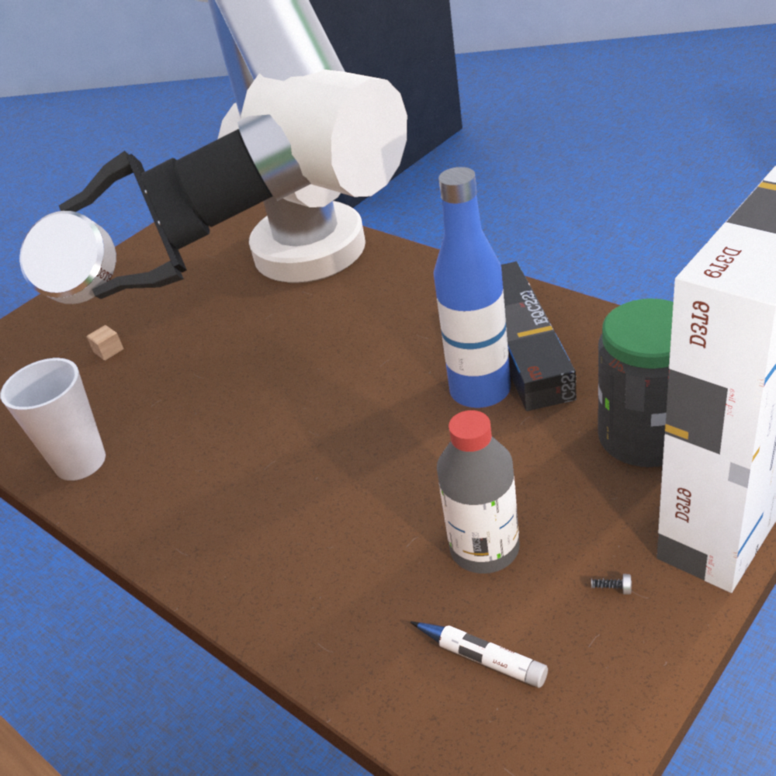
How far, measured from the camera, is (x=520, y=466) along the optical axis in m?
0.819

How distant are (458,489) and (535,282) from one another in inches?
16.20

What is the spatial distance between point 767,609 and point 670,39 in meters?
2.378

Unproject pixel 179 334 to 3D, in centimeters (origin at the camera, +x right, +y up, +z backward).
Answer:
(-23.7, 6.1, -105.1)

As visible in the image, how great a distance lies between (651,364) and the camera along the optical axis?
2.358ft

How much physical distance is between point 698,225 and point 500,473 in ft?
6.104

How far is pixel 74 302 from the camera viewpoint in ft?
2.920

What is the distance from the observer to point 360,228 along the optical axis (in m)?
1.109

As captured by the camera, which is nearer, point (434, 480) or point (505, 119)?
point (434, 480)

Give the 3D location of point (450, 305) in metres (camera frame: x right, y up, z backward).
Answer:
(0.055, 0.073, -0.814)

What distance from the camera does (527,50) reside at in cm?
333.9

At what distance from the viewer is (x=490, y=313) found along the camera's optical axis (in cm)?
81.7

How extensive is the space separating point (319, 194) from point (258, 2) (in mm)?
234

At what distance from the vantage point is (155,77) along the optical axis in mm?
3635

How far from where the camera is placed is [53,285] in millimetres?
868

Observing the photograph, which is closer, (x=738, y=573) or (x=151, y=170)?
(x=738, y=573)

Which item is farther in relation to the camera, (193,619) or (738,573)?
(193,619)
